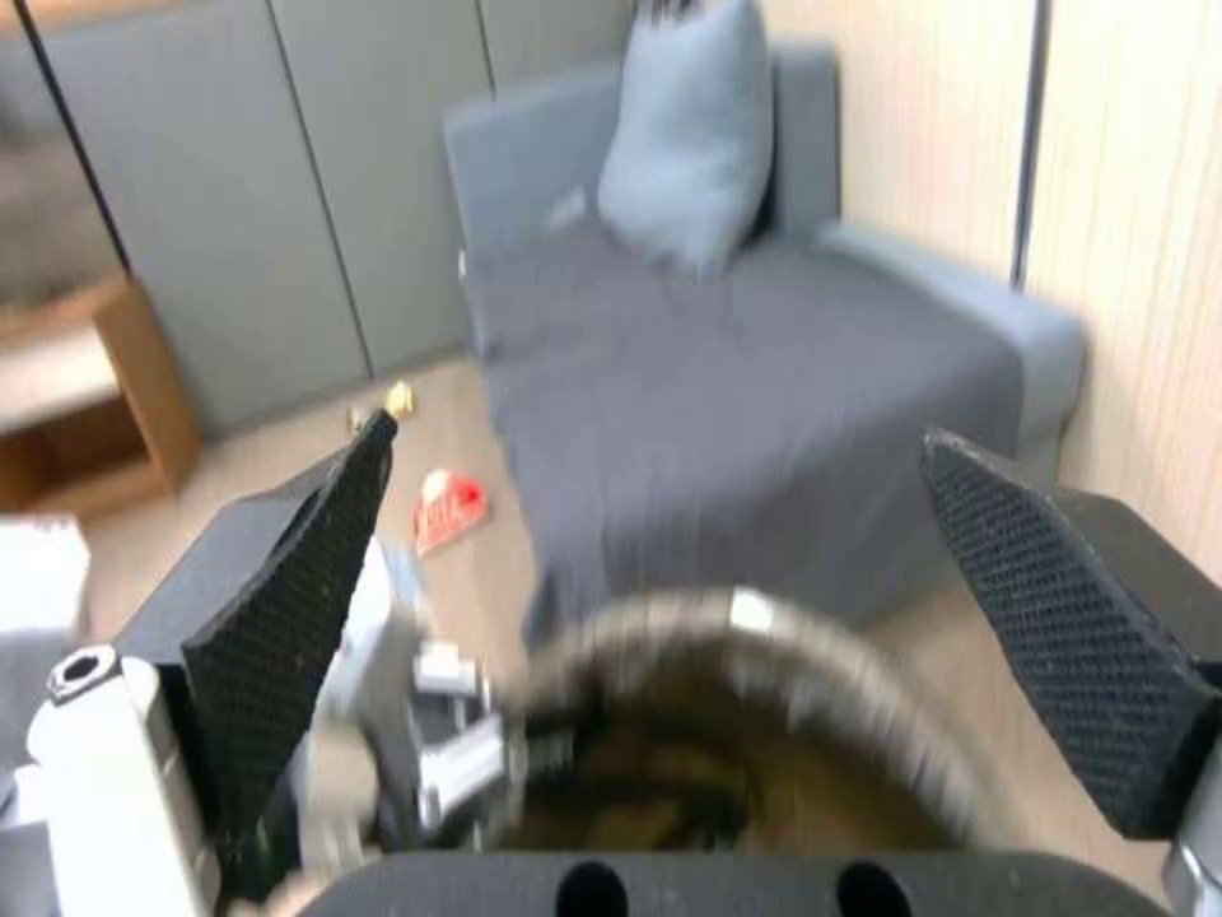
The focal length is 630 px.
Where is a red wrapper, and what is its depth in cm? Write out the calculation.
Position in the image: (448, 506)
Edge pixels: (412, 522), (482, 487)
Apparent span = √((482 − 412)² + (522 − 487)²) = 78 px
True span ≈ 16.6 cm
Depth = focal length × true span ÷ apparent span = 630 × 16.6 ÷ 78 = 134.1 cm
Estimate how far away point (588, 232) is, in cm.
161.1
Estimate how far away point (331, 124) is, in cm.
160.9
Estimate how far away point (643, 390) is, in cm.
92.3
